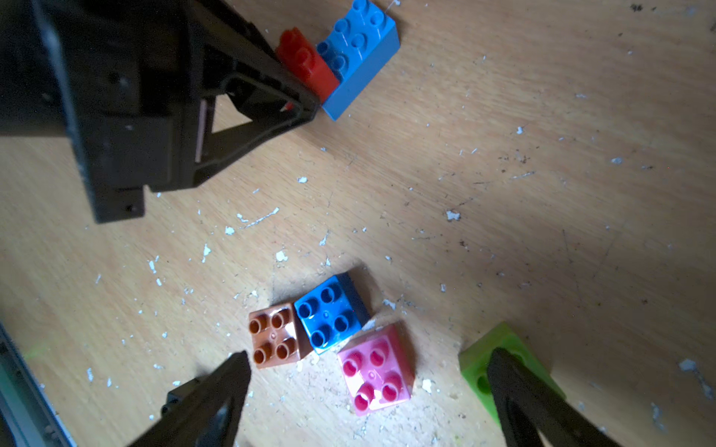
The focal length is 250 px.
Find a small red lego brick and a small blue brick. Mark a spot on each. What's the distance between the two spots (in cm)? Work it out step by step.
Small red lego brick: at (297, 53), depth ≈ 13.2 cm
Small blue brick: at (332, 311), depth ≈ 14.2 cm
Gap in the image plane ≈ 13.1 cm
Depth gap = 14.2 - 13.2 = 1.0 cm
Straight-line distance = √(gap in the image plane² + depth gap²) = √(13.1² + 1.0²) = 13.1 cm
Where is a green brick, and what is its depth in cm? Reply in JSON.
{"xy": [501, 337], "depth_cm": 12.0}
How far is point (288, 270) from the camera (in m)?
0.17
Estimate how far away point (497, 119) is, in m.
0.14
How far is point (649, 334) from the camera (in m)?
0.12
